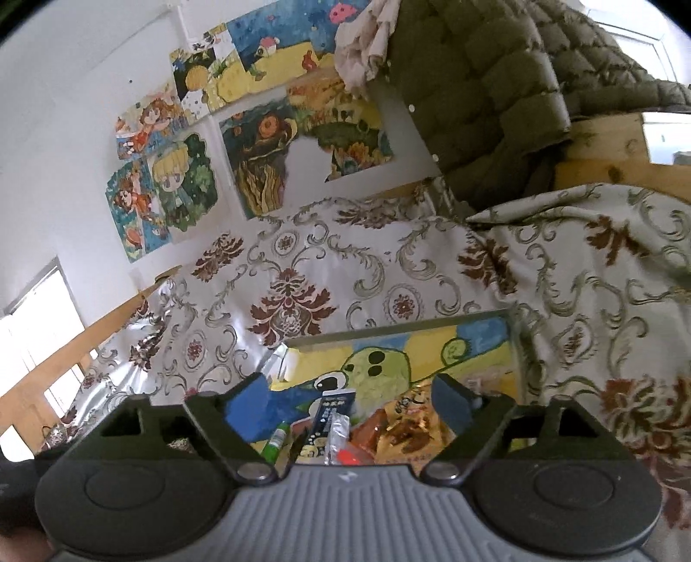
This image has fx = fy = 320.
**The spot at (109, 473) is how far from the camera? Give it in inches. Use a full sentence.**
The distance from the camera to the spot at (109, 473) is 1.7 in.

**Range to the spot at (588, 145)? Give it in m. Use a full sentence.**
The spot at (588, 145) sits 0.368 m from the camera.

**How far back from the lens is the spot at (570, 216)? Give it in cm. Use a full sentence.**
Looking through the camera, the spot at (570, 216) is about 38.5 cm away.

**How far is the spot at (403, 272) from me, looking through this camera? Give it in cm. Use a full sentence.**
In camera coordinates, the spot at (403, 272) has a depth of 54.6 cm.

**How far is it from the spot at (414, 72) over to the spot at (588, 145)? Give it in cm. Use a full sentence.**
From the spot at (414, 72) to the spot at (588, 145) it is 42.6 cm.

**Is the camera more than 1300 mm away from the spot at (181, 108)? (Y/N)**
N

